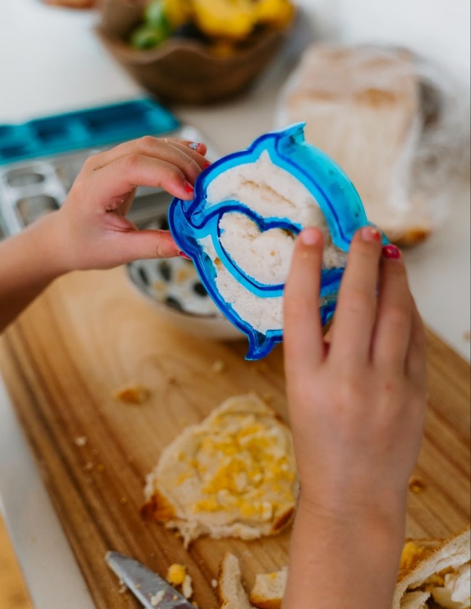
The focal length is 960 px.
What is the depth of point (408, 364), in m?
0.465
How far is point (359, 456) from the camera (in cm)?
45.7
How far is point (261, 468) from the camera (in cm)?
61.5
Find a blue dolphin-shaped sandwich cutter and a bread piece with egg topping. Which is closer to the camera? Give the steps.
Blue dolphin-shaped sandwich cutter: at (211, 216), depth ~ 52.4 cm
Bread piece with egg topping: at (226, 475), depth ~ 60.7 cm
Depths: 52.4 < 60.7
Closer to the camera: blue dolphin-shaped sandwich cutter
